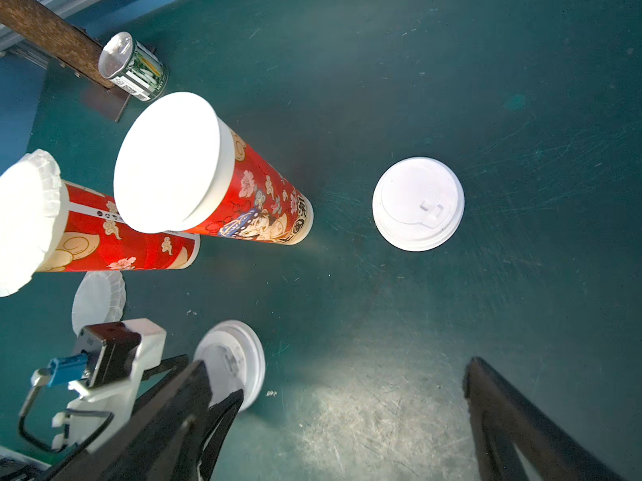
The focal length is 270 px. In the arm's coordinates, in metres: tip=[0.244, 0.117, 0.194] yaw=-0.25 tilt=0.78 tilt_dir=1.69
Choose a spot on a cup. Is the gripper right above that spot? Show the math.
Cup: pixel (195, 182)
Where the gripper would land: (395, 330)
Gap right in the image ~ -0.094 m
Gap up in the image ~ 0.090 m
Image right, in the arm's axes = (cos(yaw), sin(yaw)) = (cos(-0.25), sin(-0.25)) = (0.969, -0.247)
Image up, in the arm's axes = (-sin(yaw), cos(yaw)) = (0.247, 0.969)
Move = gap right * image right + gap up * image up = -0.094 * (0.969, -0.247) + 0.090 * (0.247, 0.969) = (-0.069, 0.110) m
New position = tip + move = (0.244, 0.117) + (-0.069, 0.110) = (0.175, 0.227) m
Distance to move = sqrt((-0.069)**2 + 0.110**2) = 0.130 m
Lined up (within 0.02 m)? 0.130 >= 0.02, so no
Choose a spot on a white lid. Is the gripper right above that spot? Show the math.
White lid: pixel (417, 193)
Where the gripper would land: (395, 330)
Gap right in the image ~ 0.030 m
Gap up in the image ~ 0.125 m
Image right, in the arm's axes = (cos(yaw), sin(yaw)) = (cos(-0.25), sin(-0.25)) = (0.969, -0.247)
Image up, in the arm's axes = (-sin(yaw), cos(yaw)) = (0.247, 0.969)
Move = gap right * image right + gap up * image up = 0.030 * (0.969, -0.247) + 0.125 * (0.247, 0.969) = (0.060, 0.114) m
New position = tip + move = (0.244, 0.117) + (0.060, 0.114) = (0.304, 0.231) m
Distance to move = sqrt(0.060**2 + 0.114**2) = 0.129 m
Lined up (within 0.02 m)? 0.129 >= 0.02, so no
